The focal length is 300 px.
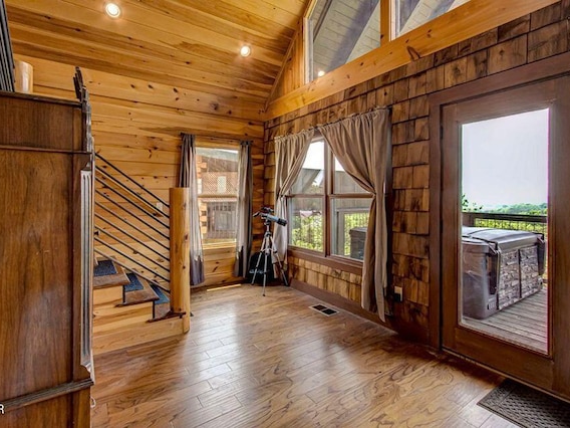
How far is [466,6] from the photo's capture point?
7.77 ft

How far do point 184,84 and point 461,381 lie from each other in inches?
173

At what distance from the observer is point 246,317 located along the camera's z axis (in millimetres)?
3290

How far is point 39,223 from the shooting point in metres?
0.99

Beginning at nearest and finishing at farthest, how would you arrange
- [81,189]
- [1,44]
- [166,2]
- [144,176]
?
[81,189]
[1,44]
[166,2]
[144,176]

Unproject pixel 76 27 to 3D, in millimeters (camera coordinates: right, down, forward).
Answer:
(-2214, -1976, 3161)

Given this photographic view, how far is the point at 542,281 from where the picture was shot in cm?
213

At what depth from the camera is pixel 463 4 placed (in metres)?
2.40

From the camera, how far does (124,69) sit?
3.69 m

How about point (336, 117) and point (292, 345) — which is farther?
point (336, 117)

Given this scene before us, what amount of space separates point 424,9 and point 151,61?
3087 millimetres

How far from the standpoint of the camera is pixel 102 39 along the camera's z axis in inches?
132

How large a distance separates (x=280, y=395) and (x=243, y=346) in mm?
743

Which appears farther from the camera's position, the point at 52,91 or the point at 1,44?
the point at 52,91

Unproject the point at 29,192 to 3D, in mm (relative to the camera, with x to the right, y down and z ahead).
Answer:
(-842, -71, 977)

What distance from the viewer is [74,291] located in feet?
3.41

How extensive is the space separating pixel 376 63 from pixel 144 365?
3.47 meters

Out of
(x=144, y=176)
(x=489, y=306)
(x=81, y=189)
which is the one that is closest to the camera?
(x=81, y=189)

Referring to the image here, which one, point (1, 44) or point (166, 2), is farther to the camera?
point (166, 2)

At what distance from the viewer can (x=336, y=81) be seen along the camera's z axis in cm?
353

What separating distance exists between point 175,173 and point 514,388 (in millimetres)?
4158

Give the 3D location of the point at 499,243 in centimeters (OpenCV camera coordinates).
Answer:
(165, 23, 236)

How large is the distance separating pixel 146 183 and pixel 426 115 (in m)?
3.41
